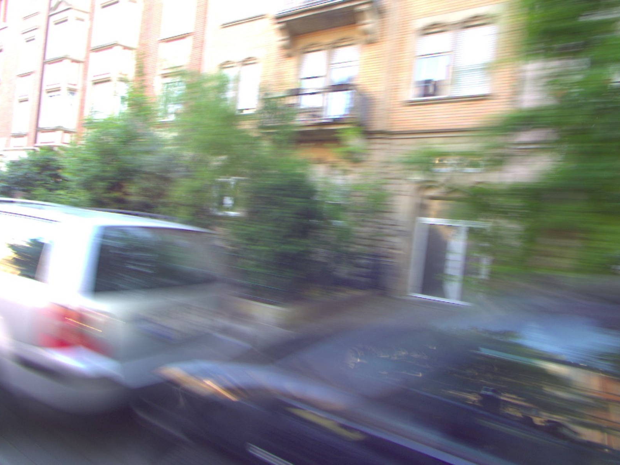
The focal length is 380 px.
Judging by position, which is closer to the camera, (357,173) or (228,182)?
(228,182)

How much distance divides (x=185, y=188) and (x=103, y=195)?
2490mm

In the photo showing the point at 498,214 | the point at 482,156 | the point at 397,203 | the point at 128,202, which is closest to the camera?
the point at 482,156

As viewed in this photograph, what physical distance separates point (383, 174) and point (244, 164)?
641 cm

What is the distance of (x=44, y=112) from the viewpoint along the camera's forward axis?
794 inches

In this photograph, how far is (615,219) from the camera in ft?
12.8

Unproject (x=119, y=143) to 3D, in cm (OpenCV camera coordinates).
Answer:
(-453, -204, 893)

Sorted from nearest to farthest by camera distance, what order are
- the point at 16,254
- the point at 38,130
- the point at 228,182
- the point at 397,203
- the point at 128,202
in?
the point at 16,254 → the point at 228,182 → the point at 128,202 → the point at 397,203 → the point at 38,130

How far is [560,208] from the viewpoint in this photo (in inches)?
161

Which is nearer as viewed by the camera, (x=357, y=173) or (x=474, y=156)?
(x=474, y=156)

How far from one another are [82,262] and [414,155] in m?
3.37

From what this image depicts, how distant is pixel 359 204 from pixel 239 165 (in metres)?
4.71

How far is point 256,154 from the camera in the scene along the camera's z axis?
7.24 m

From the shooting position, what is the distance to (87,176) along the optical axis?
7950 mm

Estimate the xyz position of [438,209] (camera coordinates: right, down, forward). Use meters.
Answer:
(3.65, -0.62, 11.13)

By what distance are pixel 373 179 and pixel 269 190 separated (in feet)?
20.1

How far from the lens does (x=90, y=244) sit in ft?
7.37

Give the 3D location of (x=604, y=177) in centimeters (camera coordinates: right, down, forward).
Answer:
(270, -48, 368)

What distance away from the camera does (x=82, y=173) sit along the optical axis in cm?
835

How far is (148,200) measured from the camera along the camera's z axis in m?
8.11

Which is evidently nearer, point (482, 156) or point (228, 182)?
point (482, 156)

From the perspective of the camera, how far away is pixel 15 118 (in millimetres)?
22514

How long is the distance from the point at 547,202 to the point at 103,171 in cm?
780
